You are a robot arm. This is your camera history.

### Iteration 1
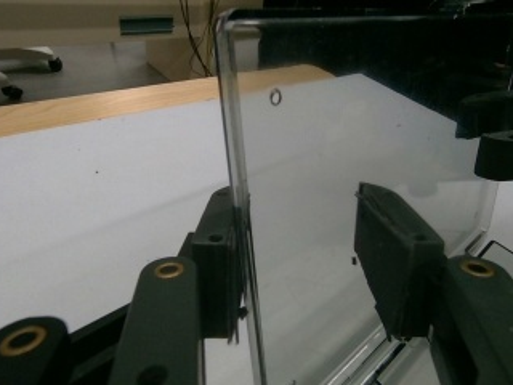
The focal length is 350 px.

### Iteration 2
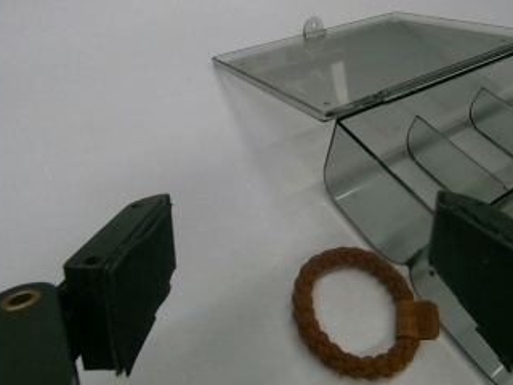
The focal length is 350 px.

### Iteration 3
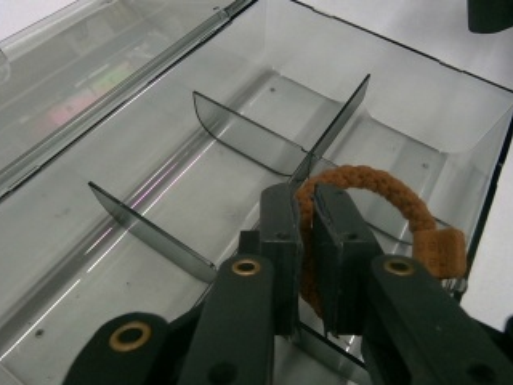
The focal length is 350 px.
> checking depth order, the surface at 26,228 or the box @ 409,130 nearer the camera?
surface at 26,228
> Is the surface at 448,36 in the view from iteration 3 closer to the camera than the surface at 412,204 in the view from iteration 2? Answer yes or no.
No.
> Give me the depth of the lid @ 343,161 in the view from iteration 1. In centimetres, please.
11.2
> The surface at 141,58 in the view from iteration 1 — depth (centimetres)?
198.9
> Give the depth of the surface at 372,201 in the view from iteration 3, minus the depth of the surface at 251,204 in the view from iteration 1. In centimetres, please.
6.7
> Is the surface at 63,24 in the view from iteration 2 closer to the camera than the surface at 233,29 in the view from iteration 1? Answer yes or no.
No.
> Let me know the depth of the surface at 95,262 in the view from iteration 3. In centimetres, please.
13.6
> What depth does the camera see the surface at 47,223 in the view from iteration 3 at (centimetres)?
14.5
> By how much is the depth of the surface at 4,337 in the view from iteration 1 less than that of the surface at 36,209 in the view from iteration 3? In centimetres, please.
9.1
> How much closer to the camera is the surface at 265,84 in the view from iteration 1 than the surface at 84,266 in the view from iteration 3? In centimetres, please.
5.3
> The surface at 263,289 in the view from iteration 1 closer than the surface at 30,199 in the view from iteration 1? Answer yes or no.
Yes.
